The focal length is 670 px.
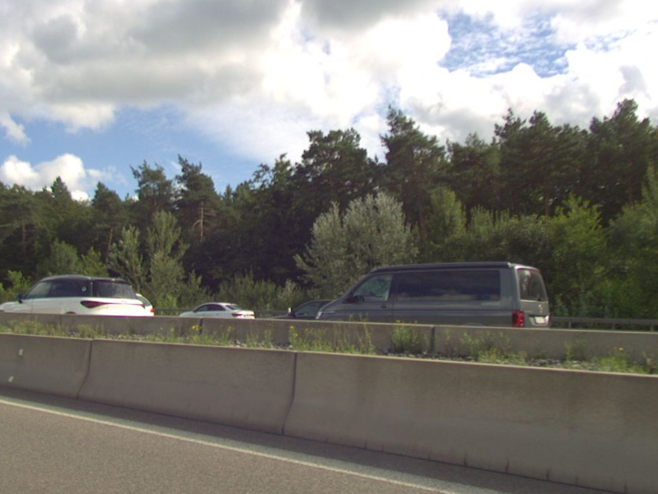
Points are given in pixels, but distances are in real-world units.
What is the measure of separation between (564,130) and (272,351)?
52.7m

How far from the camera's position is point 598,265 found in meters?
33.7

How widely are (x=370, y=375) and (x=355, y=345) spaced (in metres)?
1.50

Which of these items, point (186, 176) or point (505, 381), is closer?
point (505, 381)

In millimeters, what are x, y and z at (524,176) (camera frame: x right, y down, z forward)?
(14704, -5155, 54566)

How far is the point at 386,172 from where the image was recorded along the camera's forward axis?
62689 mm

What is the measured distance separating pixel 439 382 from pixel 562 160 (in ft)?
164

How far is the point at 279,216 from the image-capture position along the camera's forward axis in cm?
6348

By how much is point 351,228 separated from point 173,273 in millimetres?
16475

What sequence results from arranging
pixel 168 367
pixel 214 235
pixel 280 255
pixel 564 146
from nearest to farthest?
pixel 168 367 < pixel 564 146 < pixel 280 255 < pixel 214 235

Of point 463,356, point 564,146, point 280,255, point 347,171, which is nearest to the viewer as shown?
point 463,356

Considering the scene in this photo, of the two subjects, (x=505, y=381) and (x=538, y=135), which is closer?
(x=505, y=381)

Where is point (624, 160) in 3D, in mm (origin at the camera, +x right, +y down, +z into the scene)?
(22073, -6320, 55049)

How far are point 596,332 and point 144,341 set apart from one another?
5.29m

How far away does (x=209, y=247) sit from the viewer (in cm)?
6926

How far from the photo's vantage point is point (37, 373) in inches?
368

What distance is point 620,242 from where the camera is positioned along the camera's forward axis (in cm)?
3402

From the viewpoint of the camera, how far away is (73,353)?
29.5 ft

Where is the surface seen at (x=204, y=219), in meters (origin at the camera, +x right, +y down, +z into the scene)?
(-14.63, -3.16, 76.75)

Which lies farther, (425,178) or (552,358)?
(425,178)

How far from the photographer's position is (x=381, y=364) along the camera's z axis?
636 centimetres

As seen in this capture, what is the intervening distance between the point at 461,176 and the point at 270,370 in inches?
2217

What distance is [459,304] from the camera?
511 inches
